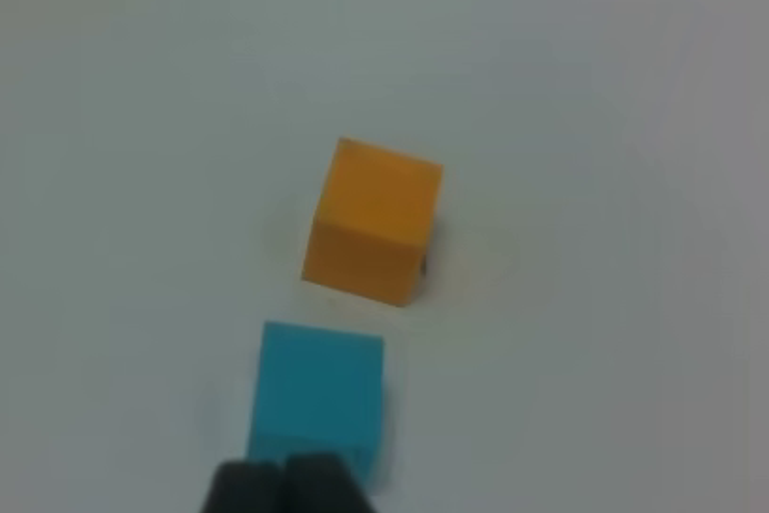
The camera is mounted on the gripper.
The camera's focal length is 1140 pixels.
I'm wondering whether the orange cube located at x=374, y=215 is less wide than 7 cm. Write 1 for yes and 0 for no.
1

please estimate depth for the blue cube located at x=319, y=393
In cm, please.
roughly 35.8 cm

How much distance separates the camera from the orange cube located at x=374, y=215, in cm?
roughly 40.1 cm

